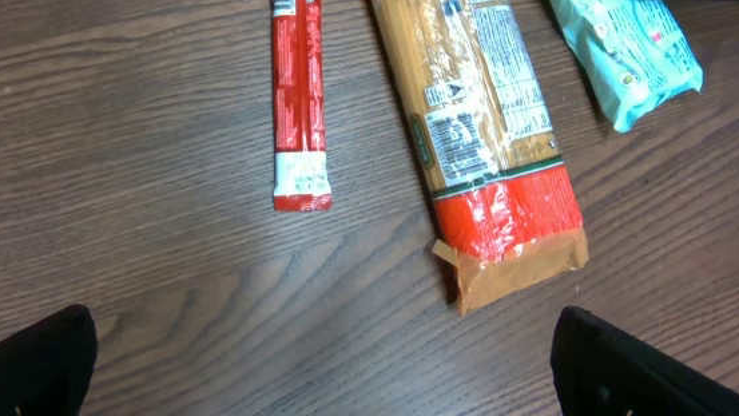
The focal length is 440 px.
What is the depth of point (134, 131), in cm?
24.6
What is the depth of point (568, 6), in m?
0.277
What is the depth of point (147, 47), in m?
0.253
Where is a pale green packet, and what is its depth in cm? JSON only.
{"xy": [627, 42], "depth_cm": 26.9}
